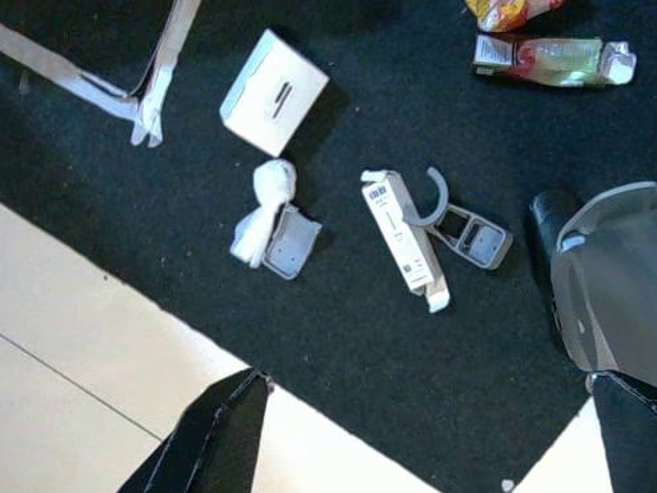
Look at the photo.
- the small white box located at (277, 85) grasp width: 3 inches
